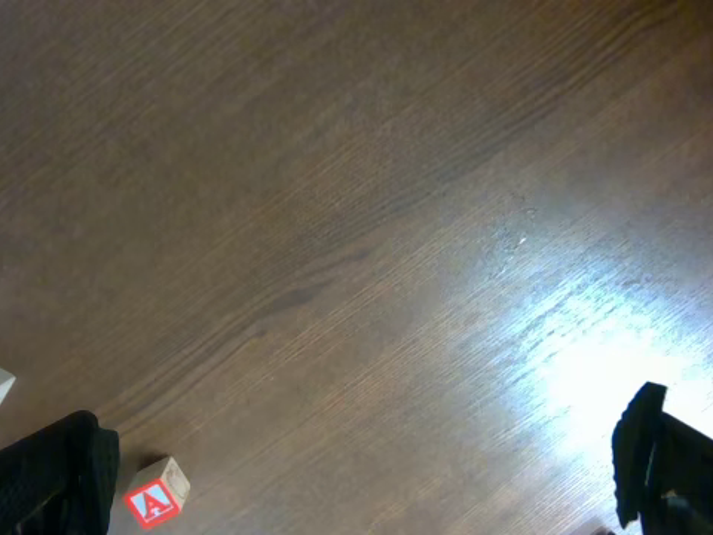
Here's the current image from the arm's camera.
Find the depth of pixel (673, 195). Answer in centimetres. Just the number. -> 37.1
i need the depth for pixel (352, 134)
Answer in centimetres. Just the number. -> 33.8
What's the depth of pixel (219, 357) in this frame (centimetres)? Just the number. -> 34.8
